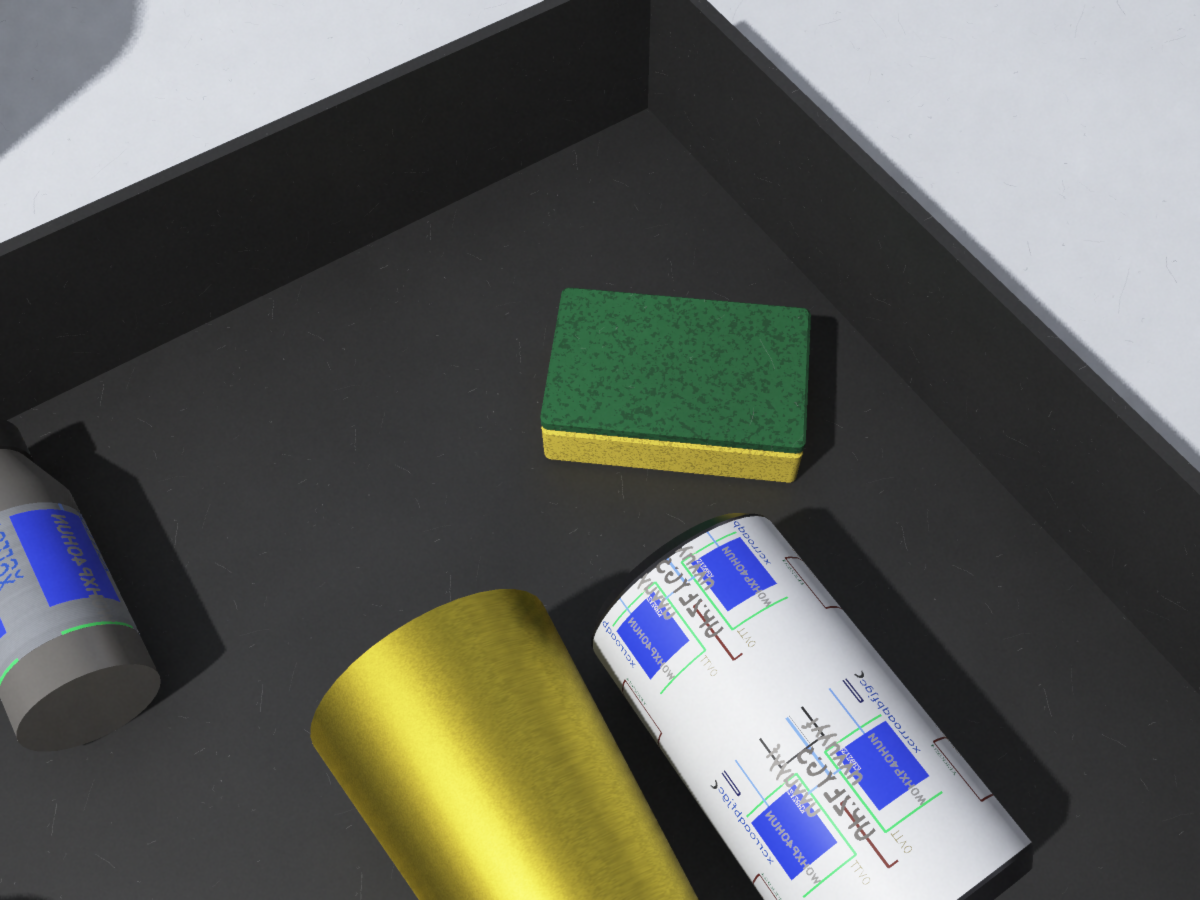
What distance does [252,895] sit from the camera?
1.152ft

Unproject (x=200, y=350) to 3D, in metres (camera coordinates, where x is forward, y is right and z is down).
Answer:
(0.449, -0.150, -0.037)

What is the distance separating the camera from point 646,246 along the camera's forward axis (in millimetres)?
471

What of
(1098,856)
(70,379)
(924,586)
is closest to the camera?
(1098,856)

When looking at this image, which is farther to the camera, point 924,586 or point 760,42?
point 760,42

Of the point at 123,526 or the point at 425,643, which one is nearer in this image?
the point at 425,643

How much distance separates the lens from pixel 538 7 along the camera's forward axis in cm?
43.6

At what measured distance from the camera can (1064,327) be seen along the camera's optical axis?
1.485 feet

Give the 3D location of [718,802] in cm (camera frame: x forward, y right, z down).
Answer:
(31.9, 3.2, 9.4)

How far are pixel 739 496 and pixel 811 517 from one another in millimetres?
26

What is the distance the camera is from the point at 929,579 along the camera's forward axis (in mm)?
398

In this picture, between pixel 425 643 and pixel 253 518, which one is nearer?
pixel 425 643

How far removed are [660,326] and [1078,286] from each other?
0.559 feet

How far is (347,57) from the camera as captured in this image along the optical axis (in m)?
0.532

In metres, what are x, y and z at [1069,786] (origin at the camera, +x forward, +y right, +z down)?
(0.363, 0.142, 0.102)

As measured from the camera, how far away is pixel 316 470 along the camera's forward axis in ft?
1.386

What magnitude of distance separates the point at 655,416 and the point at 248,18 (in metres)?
0.295

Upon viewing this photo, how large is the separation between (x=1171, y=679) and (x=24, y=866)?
357mm

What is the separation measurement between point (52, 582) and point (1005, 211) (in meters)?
0.375

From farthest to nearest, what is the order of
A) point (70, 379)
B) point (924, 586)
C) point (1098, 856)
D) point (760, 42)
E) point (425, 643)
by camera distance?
point (760, 42), point (70, 379), point (924, 586), point (1098, 856), point (425, 643)

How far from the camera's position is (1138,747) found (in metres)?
0.369

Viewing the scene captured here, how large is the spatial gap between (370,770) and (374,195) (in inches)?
9.22

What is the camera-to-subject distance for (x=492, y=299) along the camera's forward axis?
459 mm
